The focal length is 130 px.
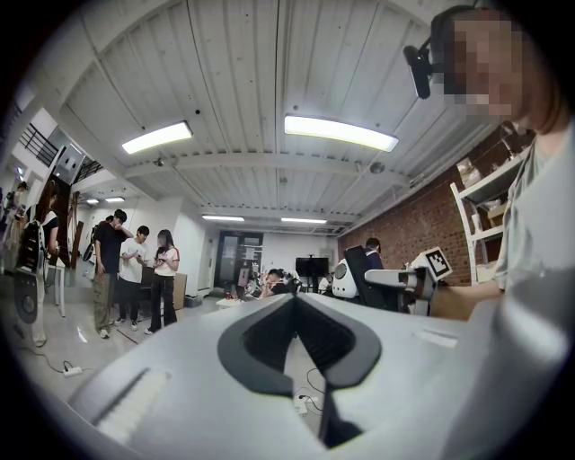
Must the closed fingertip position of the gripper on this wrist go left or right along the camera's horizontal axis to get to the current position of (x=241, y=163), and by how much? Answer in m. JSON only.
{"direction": "left", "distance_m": 0.727}

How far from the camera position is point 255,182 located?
2.66 meters

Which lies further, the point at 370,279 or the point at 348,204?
the point at 348,204

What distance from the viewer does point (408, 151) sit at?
1.54m

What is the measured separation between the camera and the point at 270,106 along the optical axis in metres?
1.21

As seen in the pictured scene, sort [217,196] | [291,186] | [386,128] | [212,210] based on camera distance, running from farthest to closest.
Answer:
[212,210]
[217,196]
[291,186]
[386,128]

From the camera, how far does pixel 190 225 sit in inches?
132.96

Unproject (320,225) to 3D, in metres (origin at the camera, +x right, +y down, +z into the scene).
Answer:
(0.980, -0.087, 4.336)

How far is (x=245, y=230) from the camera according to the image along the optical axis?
4.45 m

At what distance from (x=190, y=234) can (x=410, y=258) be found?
17.192 feet

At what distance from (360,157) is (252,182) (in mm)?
2066

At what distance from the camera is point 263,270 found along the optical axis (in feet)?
14.27

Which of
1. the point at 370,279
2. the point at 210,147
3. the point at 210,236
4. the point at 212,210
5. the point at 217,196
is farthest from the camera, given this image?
the point at 210,236

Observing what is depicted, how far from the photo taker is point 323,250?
4691 mm

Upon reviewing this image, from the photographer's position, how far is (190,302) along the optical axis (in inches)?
109.58

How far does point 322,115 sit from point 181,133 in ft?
5.15

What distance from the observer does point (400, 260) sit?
2.23 m

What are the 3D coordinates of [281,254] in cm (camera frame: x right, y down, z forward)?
(-28.3, 91.4, 452.4)

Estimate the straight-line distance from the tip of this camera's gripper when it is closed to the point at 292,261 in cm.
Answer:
453.5

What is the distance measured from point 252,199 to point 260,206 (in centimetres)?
36.9

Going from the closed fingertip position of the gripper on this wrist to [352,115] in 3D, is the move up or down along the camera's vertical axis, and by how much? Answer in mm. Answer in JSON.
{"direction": "up", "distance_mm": 1365}

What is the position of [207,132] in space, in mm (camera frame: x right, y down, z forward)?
(-1119, -1302, 1462)

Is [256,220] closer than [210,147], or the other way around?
[210,147]

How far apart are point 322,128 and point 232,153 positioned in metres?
1.43

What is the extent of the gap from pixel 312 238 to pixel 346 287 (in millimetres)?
3538

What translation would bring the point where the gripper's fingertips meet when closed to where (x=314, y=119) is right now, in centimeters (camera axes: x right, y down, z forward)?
(20.6, -102.6, 90.4)

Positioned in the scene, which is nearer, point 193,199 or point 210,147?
point 210,147
